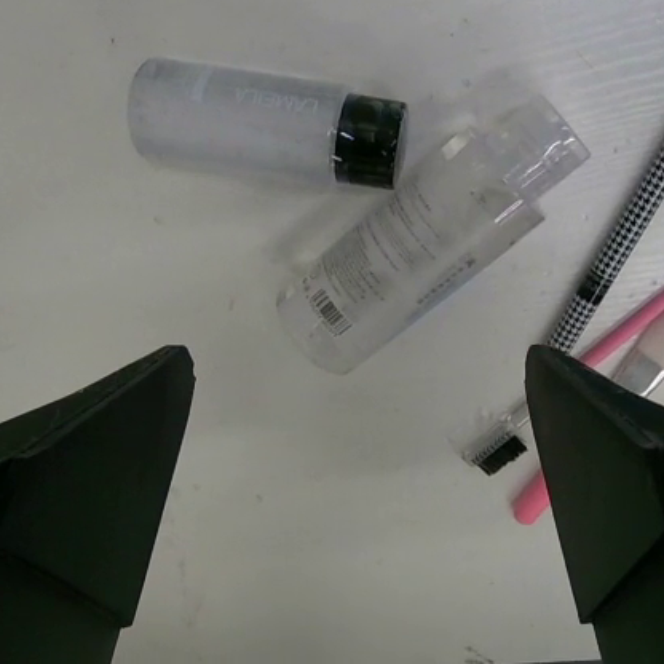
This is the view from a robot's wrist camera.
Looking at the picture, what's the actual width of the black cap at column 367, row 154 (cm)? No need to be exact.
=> roughly 2 cm
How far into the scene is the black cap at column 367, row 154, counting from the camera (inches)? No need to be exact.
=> I'd estimate 8 in.
